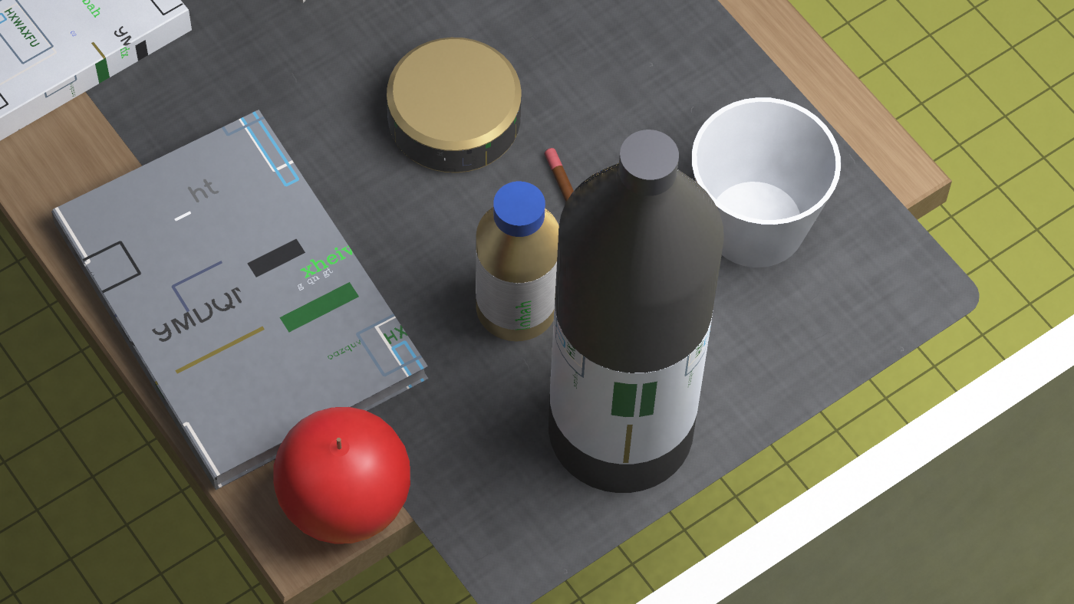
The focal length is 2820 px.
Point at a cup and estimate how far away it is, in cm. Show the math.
Position in the image: (765, 175)
Edge pixels: (743, 99), (797, 249)
Apparent span = sqrt((797 - 743)^2 + (249 - 99)^2) = 159 px
True span ≈ 9.8 cm
Distance = focal length * true span / apparent span = 2820 * 9.8 / 159 = 173.8 cm
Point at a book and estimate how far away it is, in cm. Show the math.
Position in the image: (237, 295)
Edge pixels: (136, 357), (340, 233)
Apparent span = sqrt((340 - 136)^2 + (357 - 233)^2) = 239 px
True span ≈ 14.8 cm
Distance = focal length * true span / apparent span = 2820 * 14.8 / 239 = 174.6 cm
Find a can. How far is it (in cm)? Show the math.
Position in the image: (453, 104)
Edge pixels: (454, 37), (454, 172)
Apparent span = 172 - 37 = 135 px
True span ≈ 8.8 cm
Distance = focal length * true span / apparent span = 2820 * 8.8 / 135 = 183.8 cm
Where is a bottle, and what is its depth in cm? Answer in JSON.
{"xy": [516, 264], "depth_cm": 165.2}
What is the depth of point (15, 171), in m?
1.783
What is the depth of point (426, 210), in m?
1.774
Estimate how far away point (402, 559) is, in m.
2.428
